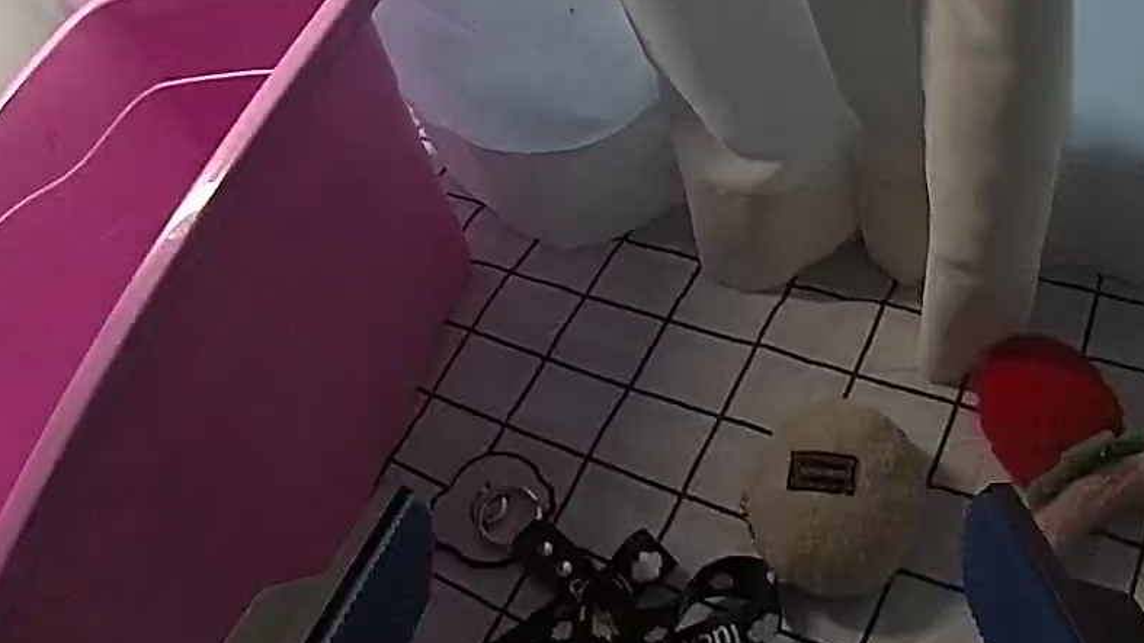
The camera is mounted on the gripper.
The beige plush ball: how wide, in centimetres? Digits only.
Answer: 6.4
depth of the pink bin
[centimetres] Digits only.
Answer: 23.8
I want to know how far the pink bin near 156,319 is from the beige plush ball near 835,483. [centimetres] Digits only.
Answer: 23.6
